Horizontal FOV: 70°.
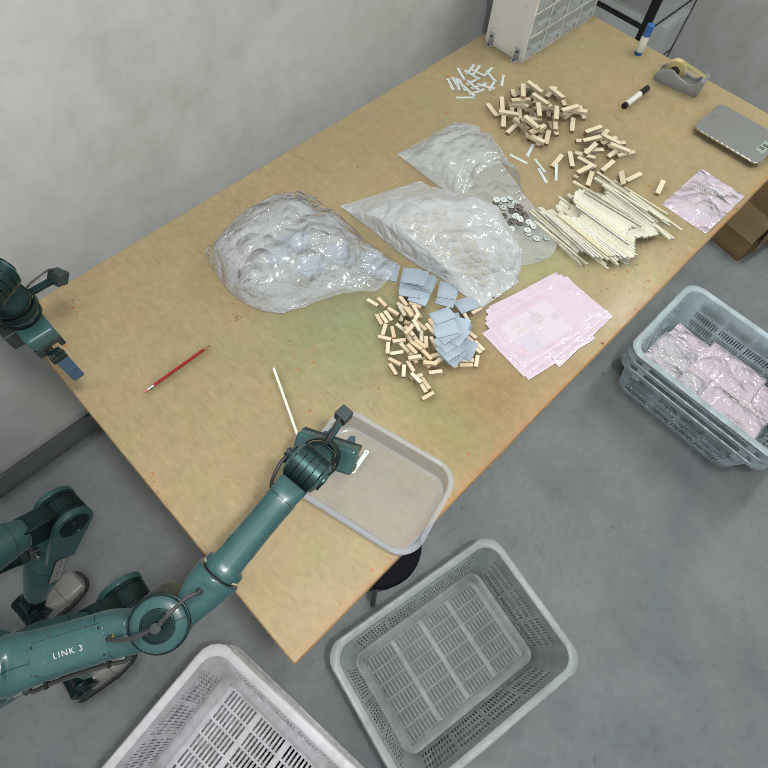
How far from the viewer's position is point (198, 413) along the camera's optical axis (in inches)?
46.94

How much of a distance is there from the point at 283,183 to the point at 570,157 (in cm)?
83.6

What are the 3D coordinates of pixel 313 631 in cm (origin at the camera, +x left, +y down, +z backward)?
(13.0, 45.7, -100.9)

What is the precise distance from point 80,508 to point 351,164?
1.168m

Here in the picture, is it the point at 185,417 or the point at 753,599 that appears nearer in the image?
the point at 185,417

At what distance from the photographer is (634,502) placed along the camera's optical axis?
6.218ft

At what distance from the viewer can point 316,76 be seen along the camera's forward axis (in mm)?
1571

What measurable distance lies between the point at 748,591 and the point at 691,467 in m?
0.426

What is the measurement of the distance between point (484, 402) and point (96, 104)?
3.497 ft

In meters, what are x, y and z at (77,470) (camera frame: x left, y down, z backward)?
(1.037, 0.293, -1.849)

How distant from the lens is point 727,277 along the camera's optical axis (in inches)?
93.31

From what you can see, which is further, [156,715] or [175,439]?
[156,715]

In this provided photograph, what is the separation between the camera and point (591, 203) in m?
1.497

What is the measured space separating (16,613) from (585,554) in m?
1.727

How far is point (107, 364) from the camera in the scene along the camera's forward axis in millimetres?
1235

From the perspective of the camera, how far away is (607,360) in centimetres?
215.0

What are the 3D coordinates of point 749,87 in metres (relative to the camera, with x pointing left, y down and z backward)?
(-1.719, -1.395, -2.570)

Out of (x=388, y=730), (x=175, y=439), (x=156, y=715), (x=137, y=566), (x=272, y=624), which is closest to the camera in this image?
(x=272, y=624)

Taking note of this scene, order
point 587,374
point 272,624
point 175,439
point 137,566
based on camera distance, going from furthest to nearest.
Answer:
point 587,374 → point 137,566 → point 175,439 → point 272,624

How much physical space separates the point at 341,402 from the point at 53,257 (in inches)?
32.07

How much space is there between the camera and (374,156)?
5.173ft

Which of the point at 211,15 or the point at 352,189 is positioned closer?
the point at 211,15

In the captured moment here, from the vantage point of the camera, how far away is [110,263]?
1361 mm
